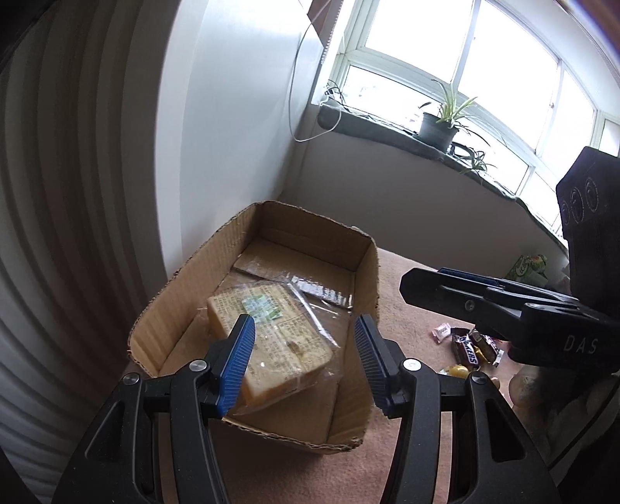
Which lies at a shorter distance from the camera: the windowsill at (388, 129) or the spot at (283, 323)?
spot at (283, 323)

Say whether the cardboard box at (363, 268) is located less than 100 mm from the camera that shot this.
nope

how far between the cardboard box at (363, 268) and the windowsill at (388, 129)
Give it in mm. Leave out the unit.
570

